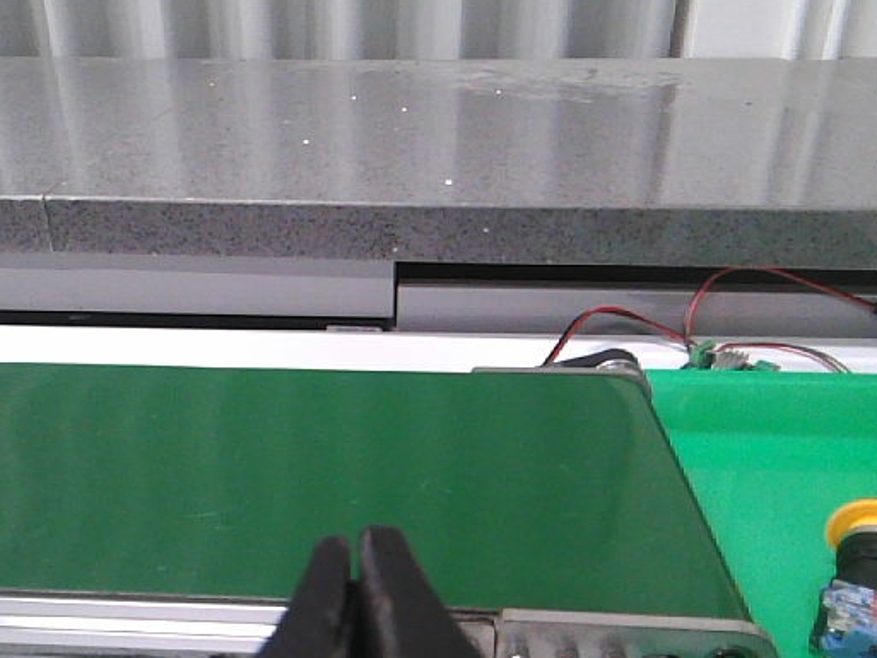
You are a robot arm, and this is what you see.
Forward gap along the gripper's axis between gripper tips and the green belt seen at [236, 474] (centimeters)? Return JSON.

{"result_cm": 18.6}

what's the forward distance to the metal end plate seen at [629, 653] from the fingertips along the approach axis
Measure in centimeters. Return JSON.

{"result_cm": 10.9}

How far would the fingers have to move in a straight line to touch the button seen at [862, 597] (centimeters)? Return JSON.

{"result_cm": 27.3}

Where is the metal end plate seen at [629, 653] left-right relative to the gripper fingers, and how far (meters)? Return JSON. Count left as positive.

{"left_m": -0.079}

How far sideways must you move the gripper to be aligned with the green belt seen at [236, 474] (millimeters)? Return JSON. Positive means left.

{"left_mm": 47}

